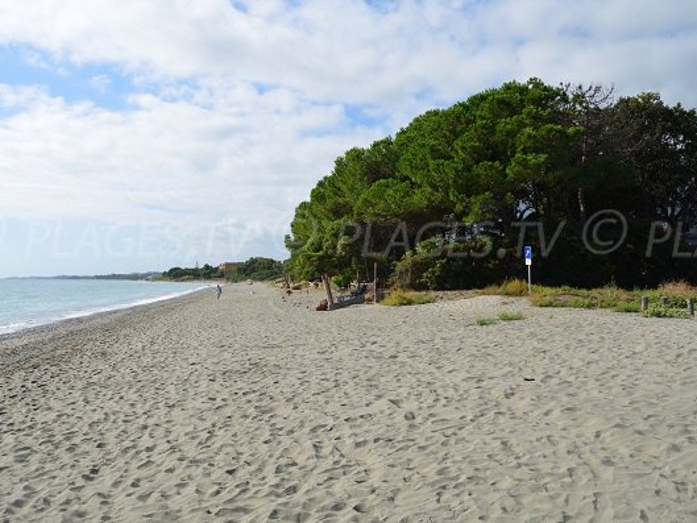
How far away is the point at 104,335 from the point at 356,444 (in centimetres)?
1707

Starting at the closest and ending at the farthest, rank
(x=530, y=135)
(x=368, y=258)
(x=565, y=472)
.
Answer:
(x=565, y=472) → (x=530, y=135) → (x=368, y=258)

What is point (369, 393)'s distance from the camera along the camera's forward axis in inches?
289

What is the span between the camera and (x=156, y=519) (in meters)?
4.08

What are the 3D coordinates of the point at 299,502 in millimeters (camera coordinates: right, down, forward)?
(-403, 1988, 4227)

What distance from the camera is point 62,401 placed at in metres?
8.27

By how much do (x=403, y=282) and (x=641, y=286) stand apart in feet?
36.5

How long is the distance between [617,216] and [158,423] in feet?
88.3

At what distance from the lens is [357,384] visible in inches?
311

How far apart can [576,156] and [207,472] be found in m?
26.7

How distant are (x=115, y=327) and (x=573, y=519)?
22964 millimetres

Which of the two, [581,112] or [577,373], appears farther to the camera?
[581,112]

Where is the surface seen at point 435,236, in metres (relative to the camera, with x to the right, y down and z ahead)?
(4.40, -1.27, 26.25)

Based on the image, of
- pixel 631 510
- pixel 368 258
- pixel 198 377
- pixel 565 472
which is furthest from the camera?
pixel 368 258

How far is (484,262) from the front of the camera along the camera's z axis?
79.6 ft

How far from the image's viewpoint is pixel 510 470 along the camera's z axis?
4.56 metres

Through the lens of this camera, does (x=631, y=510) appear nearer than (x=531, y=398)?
Yes

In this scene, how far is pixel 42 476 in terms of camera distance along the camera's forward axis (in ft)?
16.7

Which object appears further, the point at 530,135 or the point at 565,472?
the point at 530,135

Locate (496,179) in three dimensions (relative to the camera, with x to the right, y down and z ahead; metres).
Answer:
(6.38, -3.54, 22.50)

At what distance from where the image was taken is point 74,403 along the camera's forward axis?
8.02 meters

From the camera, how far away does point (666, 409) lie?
19.5ft

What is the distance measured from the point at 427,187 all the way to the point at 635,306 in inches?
454
